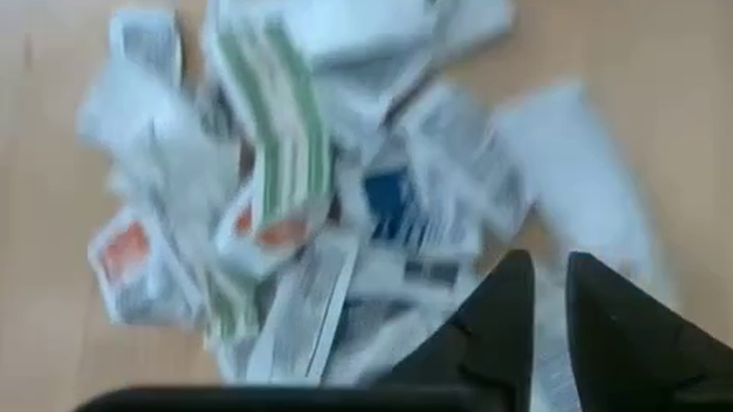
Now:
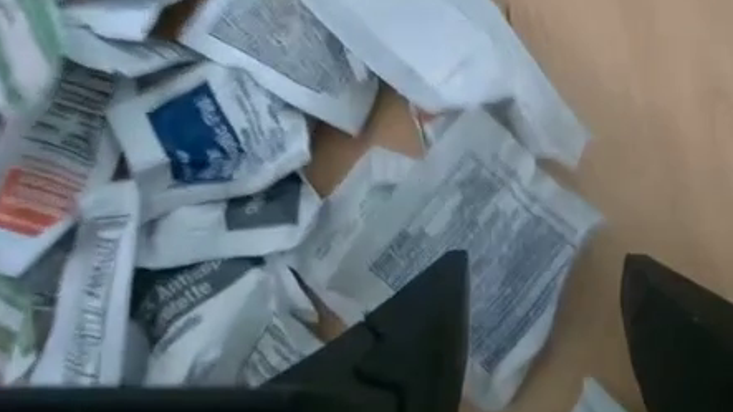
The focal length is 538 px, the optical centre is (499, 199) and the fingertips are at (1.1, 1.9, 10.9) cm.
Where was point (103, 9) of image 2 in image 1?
[344, 89]
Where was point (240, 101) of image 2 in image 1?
[431, 189]
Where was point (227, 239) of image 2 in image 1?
[403, 285]
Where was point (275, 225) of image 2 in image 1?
[438, 284]
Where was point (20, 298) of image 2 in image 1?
[249, 287]
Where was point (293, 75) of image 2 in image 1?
[477, 182]
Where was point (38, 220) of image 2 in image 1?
[277, 242]
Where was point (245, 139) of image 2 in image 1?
[429, 220]
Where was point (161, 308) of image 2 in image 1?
[350, 323]
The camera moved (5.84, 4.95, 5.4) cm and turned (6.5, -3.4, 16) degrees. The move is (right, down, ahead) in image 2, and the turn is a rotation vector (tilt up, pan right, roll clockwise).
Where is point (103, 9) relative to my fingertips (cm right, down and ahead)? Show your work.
Match in image 1: (344, 89)
Lens distortion: small
Corrected for the turn = (344, 89) rotated by (-6.5, 3.4, -16) degrees = (364, 193)
Disparity in x = 364 - 103 = 261 px
Pixels from centre = 364 - 499 = -135 px
Depth = (focal length * move right - pixels from centre * move ahead) / disparity = (538 * 5.84 - (-135) * 5.4) / 261 = (3141.92 - (-729)) / 261 = 3870.92 / 261 = 14.8 cm
Right of the camera ~ -11.1 cm
Down from the camera ~ -5.3 cm
Offset = (right, down, depth) - fingertips = (-11.1, -5.3, 14.8) - (1.1, 1.9, 10.9) = (-12.2, -7.2, 3.9) cm
Between the fingers? no
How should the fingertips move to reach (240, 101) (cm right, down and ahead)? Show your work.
Match in image 1: (431, 189)
Lens distortion: small
Corrected for the turn = (431, 189) rotated by (-6.5, 3.4, -16) degrees = (471, 264)
Disparity in x = 471 - 240 = 231 px
Pixels from centre = 471 - 499 = -28 px
Depth = (focal length * move right - pixels from centre * move ahead) / disparity = (538 * 5.84 - (-28) * 5.4) / 231 = (3141.92 - (-151.2)) / 231 = 3293.12 / 231 = 14.3 cm
Right of the camera = (x - centre x) * depth / focal length = (240 - 499) * 14.3 / 538 = -6.9 cm
Down from the camera = (y - centre y) * depth / focal length = (101 - 199) * 14.3 / 538 = -2.6 cm
Offset = (right, down, depth) - fingertips = (-6.9, -2.6, 14.3) - (1.1, 1.9, 10.9) = (-8.0, -4.5, 3.4) cm
Between the fingers? no
